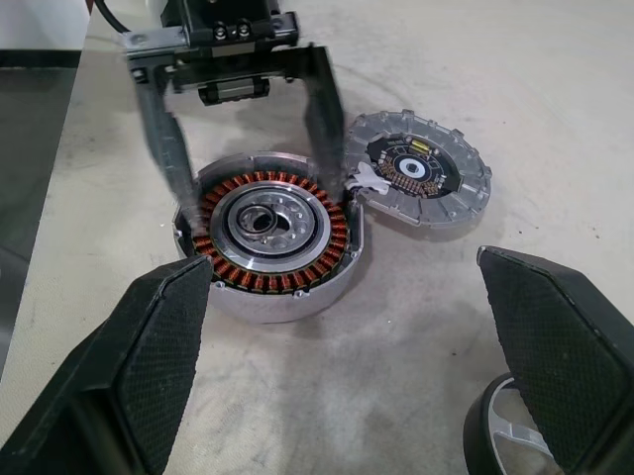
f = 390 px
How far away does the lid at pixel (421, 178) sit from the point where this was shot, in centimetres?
22.9 centimetres.
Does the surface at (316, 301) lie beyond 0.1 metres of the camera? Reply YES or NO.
YES.
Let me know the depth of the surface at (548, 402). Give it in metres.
0.073 metres.
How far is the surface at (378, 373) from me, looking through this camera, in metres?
0.180 metres.
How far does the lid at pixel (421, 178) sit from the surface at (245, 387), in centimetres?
14.9 centimetres.
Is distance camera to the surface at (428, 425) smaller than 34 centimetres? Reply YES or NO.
YES.
